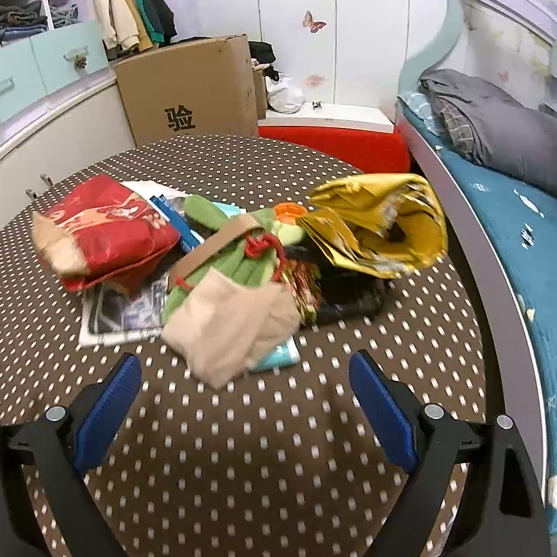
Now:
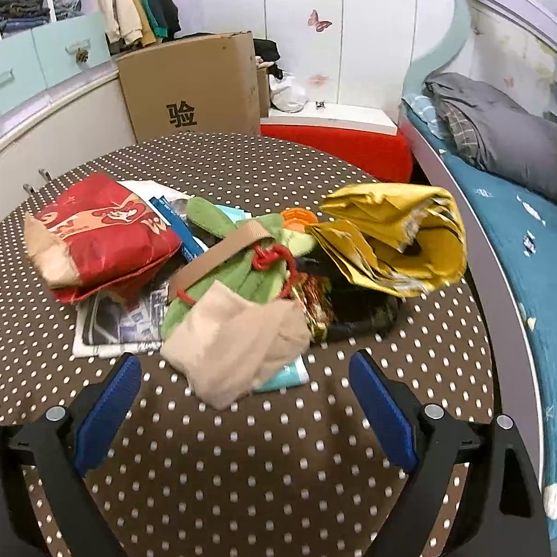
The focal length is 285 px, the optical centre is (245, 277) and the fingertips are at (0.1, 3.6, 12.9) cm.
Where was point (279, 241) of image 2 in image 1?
[269, 230]
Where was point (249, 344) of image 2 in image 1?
[242, 324]
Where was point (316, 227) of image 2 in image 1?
[304, 217]
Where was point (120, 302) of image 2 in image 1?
[123, 292]
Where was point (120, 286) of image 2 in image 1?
[122, 276]
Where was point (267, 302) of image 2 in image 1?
[259, 287]
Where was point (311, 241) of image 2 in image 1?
[300, 231]
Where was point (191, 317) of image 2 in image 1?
[189, 303]
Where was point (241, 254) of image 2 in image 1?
[234, 243]
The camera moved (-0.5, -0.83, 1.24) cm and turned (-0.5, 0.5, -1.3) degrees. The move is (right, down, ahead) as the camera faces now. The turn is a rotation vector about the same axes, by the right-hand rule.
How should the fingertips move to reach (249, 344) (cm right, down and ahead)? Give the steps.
Match in image 1: (242, 324)
Lens distortion: small
With the camera's turn undone = (242, 324) rotated by (0.5, -0.5, 1.3) degrees = (238, 321)
Disparity in y = 321 - 344 = -23 px
Pixels from centre = 321 - 277 = 44 px
Depth = (focal length · move down - pixels from centre · move ahead) / disparity = (285 · (-0.83) - 44 · 1.24) / (-23) = (-236.55 - 54.56) / (-23) = -291.11 / (-23) = 12.7 cm
Right of the camera = (x - centre x) · depth / focal length = (249 - 245) · 12.7 / 285 = 0.2 cm
Down from the camera = (y - centre y) · depth / focal length = (344 - 277) · 12.7 / 285 = 3.0 cm
From the fingertips = (right, down, depth) - fingertips = (0.2, 3.0, 12.7) - (0.1, 3.6, 12.9) = (0.1, -0.6, -0.2) cm
Would the fingertips close on that exact spot? yes
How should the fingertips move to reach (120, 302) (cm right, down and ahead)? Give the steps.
Match in image 1: (123, 292)
Lens distortion: small
With the camera's turn undone = (123, 292) rotated by (0.5, -0.5, 1.3) degrees = (120, 287)
Disparity in y = 287 - 302 = -15 px
Pixels from centre = 287 - 277 = 10 px
Depth = (focal length · move down - pixels from centre · move ahead) / disparity = (285 · (-0.83) - 10 · 1.24) / (-15) = (-236.55 - 12.4) / (-15) = -248.95 / (-15) = 16.6 cm
Right of the camera ≈ -7.9 cm
Down from the camera ≈ 1.6 cm
From the fingertips = (right, down, depth) - fingertips = (-7.9, 1.6, 16.6) - (0.1, 3.6, 12.9) = (-8.0, -2.0, 3.7) cm
Would the fingertips close on that exact spot? no
